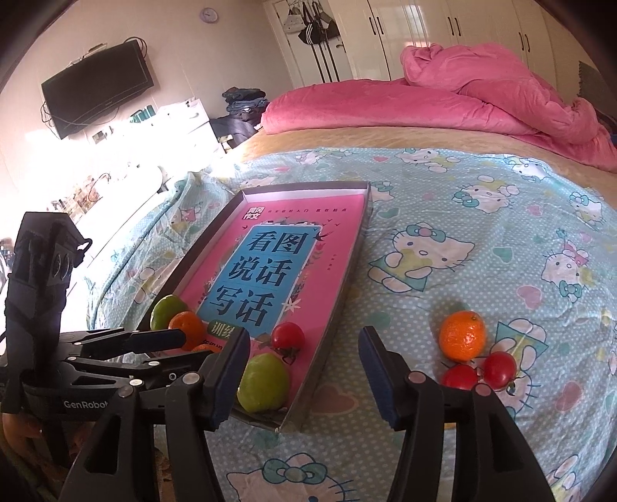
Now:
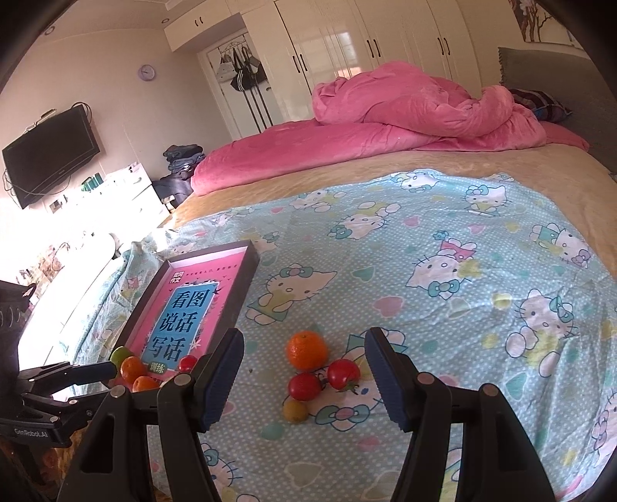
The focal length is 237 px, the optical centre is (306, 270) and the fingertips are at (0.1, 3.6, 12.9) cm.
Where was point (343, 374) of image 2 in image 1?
[505, 371]
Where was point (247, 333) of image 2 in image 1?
[374, 301]
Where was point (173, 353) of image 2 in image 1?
[253, 313]
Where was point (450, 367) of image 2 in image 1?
[577, 373]
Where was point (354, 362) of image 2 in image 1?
[512, 356]
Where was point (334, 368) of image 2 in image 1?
[495, 363]
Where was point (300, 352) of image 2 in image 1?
[472, 339]
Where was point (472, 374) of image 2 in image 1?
[590, 384]
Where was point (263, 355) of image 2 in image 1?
[399, 333]
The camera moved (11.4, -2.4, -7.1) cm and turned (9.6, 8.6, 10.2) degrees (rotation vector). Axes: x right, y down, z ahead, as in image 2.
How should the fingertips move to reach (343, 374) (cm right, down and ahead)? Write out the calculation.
In image 1: (505, 371)
Lens distortion: too large to triangulate
Estimated depth ≈ 20.0 cm
Right of the camera ≈ 3.4 cm
Down from the camera ≈ 9.5 cm
Offset = (right, down, depth) - fingertips = (3.4, 9.5, 20.0) - (0.1, 3.6, 12.9) = (3.3, 5.9, 7.1) cm
Is that point where the fingertips would close? no
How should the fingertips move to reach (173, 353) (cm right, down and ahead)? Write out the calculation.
In image 1: (253, 313)
Lens distortion: too large to triangulate
Estimated depth ≈ 28.8 cm
Right of the camera ≈ -19.1 cm
Down from the camera ≈ 12.0 cm
Offset = (right, down, depth) - fingertips = (-19.1, 12.0, 28.8) - (0.1, 3.6, 12.9) = (-19.2, 8.4, 15.9) cm
Is that point where the fingertips would close? no
